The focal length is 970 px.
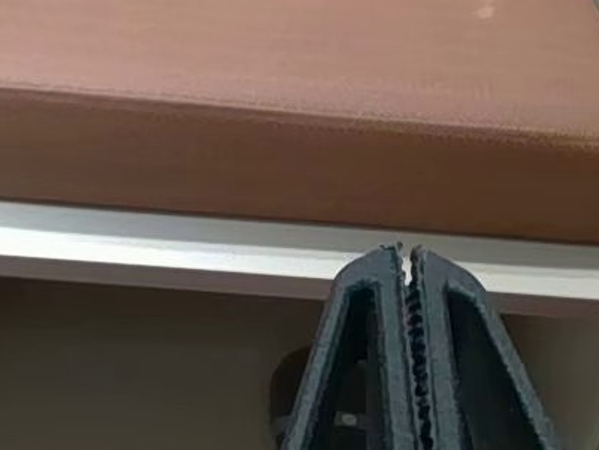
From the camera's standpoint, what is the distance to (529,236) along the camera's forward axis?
2.159 feet

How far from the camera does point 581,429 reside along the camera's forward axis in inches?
28.79

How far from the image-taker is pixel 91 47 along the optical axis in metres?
0.646

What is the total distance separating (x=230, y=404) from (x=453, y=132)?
468 mm

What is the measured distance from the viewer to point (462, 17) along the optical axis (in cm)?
73.5

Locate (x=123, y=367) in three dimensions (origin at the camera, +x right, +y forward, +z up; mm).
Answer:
(-187, 1013, -152)

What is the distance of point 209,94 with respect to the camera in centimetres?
61.5

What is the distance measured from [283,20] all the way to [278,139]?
12.2 cm

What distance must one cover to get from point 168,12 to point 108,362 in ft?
1.466

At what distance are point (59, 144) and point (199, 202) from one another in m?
0.097

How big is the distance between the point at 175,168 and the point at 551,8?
0.330 metres

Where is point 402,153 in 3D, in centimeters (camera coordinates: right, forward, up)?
(6.6, 62.5, 4.4)

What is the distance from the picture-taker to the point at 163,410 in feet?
3.179

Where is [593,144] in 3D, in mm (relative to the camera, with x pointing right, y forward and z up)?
(187, 622, 50)

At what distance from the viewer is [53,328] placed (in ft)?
3.443

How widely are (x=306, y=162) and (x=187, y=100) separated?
0.085m

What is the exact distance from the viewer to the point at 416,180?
636 millimetres

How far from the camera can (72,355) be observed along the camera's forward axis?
3.346ft
